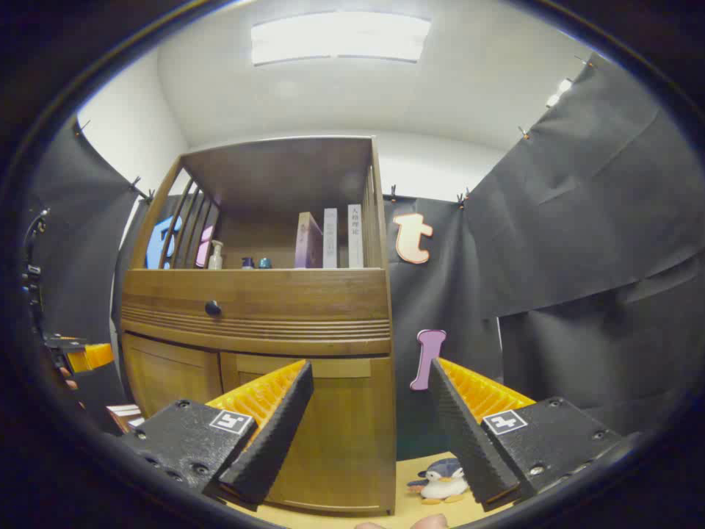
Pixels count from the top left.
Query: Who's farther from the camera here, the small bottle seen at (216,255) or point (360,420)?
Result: the small bottle seen at (216,255)
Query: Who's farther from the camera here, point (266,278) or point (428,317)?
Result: point (428,317)
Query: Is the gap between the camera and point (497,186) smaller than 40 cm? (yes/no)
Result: no
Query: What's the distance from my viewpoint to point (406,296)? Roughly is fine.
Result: about 102 cm
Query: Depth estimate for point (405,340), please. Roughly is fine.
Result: about 94 cm
